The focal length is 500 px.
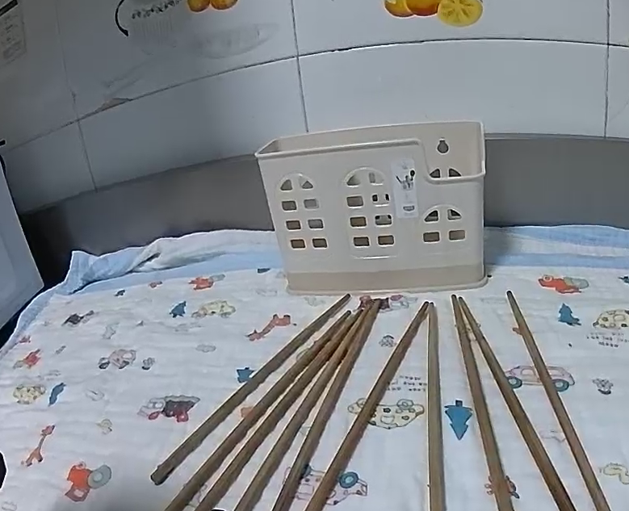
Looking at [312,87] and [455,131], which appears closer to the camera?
[455,131]

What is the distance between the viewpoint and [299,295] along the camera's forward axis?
484 millimetres

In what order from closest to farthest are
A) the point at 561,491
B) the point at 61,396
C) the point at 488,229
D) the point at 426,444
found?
the point at 561,491 → the point at 426,444 → the point at 61,396 → the point at 488,229

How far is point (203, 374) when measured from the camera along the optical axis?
0.40 meters

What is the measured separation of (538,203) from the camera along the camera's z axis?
0.50 metres

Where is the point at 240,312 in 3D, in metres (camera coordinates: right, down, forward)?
(-0.073, 0.053, 0.481)

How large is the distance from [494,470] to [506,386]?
0.07 metres

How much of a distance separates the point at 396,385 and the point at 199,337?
206mm

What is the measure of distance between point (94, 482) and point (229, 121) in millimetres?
424

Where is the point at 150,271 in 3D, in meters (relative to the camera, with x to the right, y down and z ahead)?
(-0.217, 0.012, 0.633)

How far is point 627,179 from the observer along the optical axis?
18.18 inches

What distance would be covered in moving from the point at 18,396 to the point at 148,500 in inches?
10.07

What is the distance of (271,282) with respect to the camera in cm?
52.2

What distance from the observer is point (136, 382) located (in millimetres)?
411

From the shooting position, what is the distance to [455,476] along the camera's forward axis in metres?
0.25

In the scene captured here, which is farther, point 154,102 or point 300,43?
point 154,102

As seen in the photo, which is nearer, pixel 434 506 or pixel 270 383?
pixel 434 506

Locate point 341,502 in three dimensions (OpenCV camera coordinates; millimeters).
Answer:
(11, 137, 255)

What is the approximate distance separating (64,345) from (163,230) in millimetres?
200

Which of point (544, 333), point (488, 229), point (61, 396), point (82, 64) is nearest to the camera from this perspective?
point (544, 333)

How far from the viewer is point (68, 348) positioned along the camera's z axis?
19.90 inches

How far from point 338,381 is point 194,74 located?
1.389 feet

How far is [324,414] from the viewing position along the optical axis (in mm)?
320
